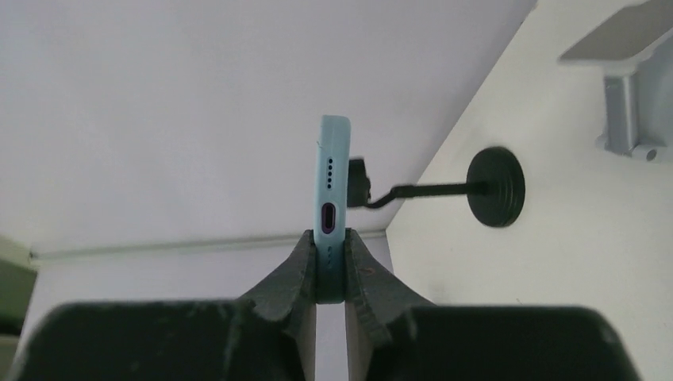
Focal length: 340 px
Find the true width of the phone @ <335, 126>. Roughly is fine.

roughly 1 centimeter

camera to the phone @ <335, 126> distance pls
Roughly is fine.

roughly 12 centimeters

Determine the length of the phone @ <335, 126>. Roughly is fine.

roughly 7 centimeters

